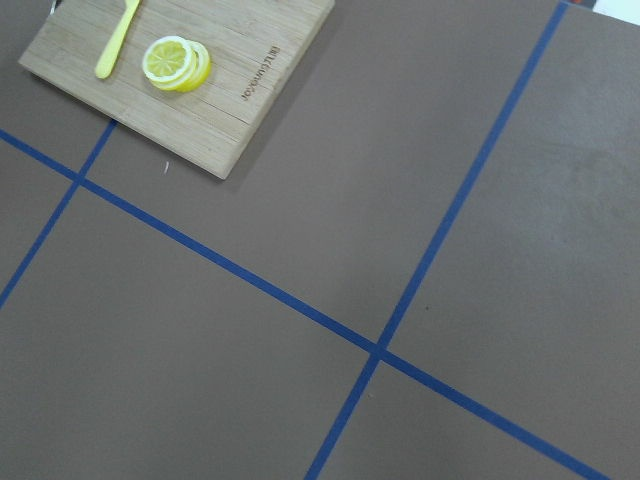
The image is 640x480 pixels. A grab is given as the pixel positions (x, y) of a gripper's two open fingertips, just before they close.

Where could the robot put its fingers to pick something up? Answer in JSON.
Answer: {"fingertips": [[149, 94], [210, 42]]}

